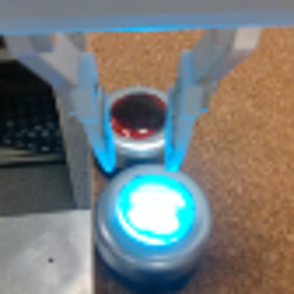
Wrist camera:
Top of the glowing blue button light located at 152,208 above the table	4 cm
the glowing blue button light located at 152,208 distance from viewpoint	20 cm
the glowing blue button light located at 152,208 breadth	4 cm
